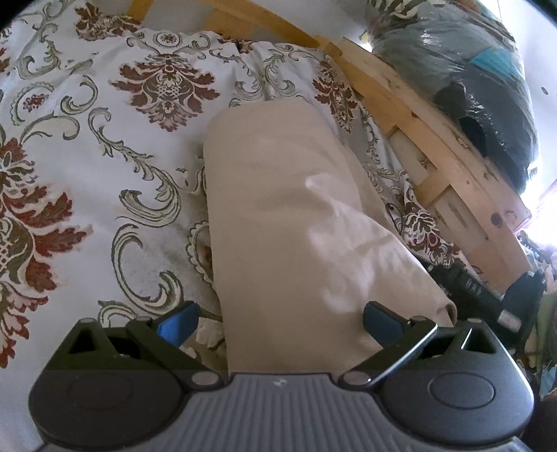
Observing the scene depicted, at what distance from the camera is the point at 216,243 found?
177 millimetres

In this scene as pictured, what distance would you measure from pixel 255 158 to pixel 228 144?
0.040 meters

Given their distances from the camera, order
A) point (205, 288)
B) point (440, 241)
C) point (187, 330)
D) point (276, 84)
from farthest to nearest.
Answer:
point (276, 84) > point (440, 241) > point (205, 288) > point (187, 330)

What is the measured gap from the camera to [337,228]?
0.537 feet

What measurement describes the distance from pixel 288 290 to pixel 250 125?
0.170 metres

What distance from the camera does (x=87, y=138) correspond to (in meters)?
0.183

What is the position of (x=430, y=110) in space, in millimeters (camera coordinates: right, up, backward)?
(357, 313, -489)

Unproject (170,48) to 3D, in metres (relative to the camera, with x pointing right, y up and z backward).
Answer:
(-0.202, 0.349, -0.340)

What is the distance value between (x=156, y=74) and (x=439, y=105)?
0.565m

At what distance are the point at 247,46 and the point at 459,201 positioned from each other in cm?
58.5

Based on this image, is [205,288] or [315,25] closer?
[205,288]

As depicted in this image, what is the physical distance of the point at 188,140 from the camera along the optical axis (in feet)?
0.933

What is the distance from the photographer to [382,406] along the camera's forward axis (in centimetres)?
4.7

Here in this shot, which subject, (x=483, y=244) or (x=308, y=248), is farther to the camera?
(x=483, y=244)

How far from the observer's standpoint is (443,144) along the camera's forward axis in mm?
468

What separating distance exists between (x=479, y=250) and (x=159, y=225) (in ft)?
1.905

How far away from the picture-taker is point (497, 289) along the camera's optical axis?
0.401 meters

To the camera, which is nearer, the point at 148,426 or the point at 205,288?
the point at 148,426

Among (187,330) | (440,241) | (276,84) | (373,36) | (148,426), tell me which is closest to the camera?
(148,426)

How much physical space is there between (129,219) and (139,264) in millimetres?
42

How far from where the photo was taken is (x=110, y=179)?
7.27 inches

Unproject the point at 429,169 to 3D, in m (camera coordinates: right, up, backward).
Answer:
(0.337, 0.162, -0.504)

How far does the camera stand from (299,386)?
5.7 cm
